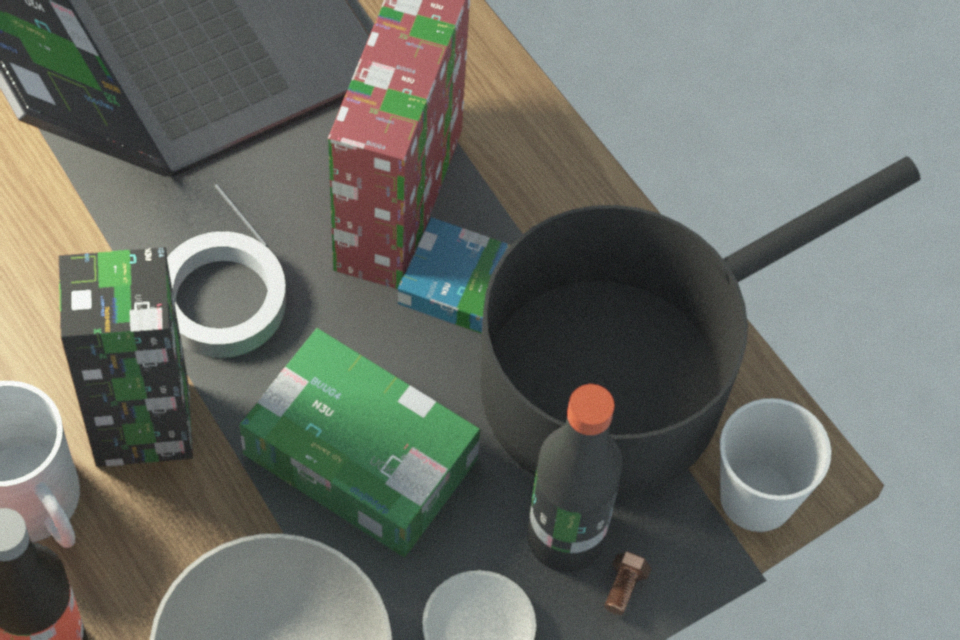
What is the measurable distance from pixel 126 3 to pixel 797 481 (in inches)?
27.84

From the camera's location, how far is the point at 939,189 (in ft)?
9.506

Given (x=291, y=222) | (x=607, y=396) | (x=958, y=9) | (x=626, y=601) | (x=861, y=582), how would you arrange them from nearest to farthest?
(x=607, y=396)
(x=626, y=601)
(x=291, y=222)
(x=861, y=582)
(x=958, y=9)

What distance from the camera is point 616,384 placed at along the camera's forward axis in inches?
69.31

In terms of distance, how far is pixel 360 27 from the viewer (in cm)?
190.5

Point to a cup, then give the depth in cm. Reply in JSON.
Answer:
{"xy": [770, 462], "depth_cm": 172.6}

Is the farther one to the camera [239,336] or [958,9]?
[958,9]

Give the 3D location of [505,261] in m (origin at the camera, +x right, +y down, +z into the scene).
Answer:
(0.019, -0.045, 1.689)

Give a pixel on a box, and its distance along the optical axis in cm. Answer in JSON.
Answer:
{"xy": [126, 355], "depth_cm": 155.6}

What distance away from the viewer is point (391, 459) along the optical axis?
1.664 metres

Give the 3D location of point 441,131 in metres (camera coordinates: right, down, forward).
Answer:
(-0.031, -0.150, 1.760)

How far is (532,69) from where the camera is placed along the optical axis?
190.6 centimetres

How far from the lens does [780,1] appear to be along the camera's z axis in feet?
9.946

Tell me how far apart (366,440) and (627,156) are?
129.9cm

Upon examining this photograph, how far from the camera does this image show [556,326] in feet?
5.850

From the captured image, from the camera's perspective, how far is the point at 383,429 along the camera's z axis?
5.499 ft

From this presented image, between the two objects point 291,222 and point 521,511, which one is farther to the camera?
point 291,222

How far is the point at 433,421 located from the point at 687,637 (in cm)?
99.5

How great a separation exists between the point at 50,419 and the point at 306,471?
0.639ft
